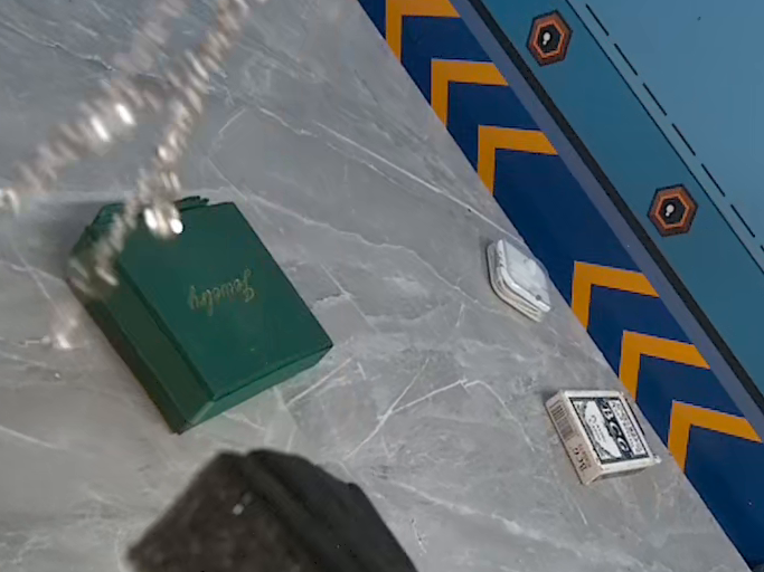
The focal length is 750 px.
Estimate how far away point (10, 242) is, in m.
0.319
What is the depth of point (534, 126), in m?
0.744
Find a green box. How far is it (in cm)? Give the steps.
Pixel: (211, 329)
Edges: (141, 229), (257, 392)
Apparent size = √((257 - 141)² + (392 - 229)²) = 200 px
Actual size ≈ 8.2 cm
Distance = focal length × actual size / apparent size = 750 × 8.2 / 200 = 30.7 cm
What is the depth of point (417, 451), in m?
0.437
